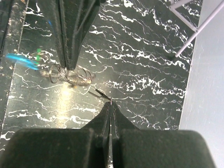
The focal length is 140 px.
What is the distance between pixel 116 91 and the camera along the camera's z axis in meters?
0.500

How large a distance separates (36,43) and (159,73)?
0.470m

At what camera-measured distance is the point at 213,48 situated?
608 millimetres

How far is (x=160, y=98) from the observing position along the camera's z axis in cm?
60.1

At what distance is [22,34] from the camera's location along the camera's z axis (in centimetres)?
35.8

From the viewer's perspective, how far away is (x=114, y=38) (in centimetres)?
47.8

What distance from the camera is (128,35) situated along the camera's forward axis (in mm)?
502

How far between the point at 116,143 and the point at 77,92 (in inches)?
15.92

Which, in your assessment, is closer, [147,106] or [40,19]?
[40,19]

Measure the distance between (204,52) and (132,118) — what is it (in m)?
0.467

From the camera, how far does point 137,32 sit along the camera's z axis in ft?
1.704

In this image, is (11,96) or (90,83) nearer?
(11,96)

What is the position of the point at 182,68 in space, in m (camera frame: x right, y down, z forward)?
(0.334, -0.078, 0.651)

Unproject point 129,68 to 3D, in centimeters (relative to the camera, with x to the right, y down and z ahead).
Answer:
(6.3, -6.2, 51.6)

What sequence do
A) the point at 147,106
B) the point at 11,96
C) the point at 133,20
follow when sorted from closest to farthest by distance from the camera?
the point at 11,96
the point at 133,20
the point at 147,106

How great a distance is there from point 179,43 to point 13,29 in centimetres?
63.5

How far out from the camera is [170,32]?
0.597m
